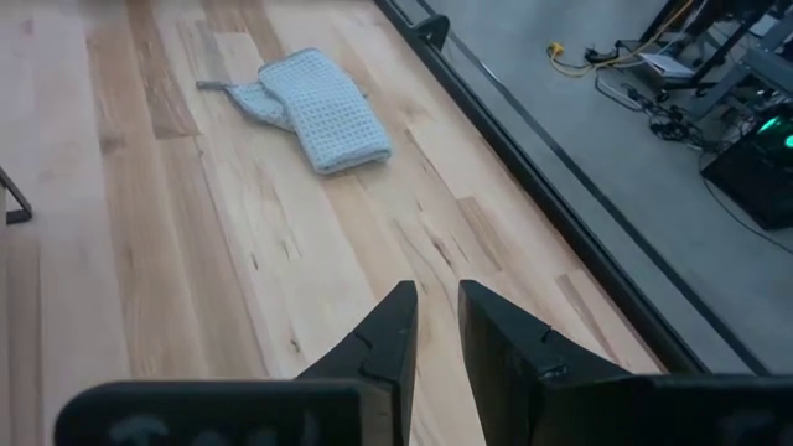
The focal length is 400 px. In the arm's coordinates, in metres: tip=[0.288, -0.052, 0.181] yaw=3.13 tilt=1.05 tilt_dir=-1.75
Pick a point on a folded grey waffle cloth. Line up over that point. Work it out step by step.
Folded grey waffle cloth: at (316, 112)
Going straight down, the gripper lands at: (329, 437)
Offset right in the picture ≈ -0.048 m
Offset up in the picture ≈ 0.290 m
Picture right, in the arm's axes = (cos(yaw), sin(yaw)) = (cos(3.13), sin(3.13)) = (-1.000, 0.012)
Picture up, in the arm's axes = (-sin(yaw), cos(yaw)) = (-0.012, -1.000)
Move = offset right × picture right + offset up × picture up = -0.048 × (-1.000, 0.012) + 0.290 × (-0.012, -1.000) = (0.045, -0.291) m
Goal = tip + move = (0.288, -0.052) + (0.045, -0.291) = (0.333, -0.343) m
Length of the move = √(0.045² + (-0.291)²) = 0.294 m
Lined up to begin with (within 0.02 m)? 0.294 ≥ 0.02, so no
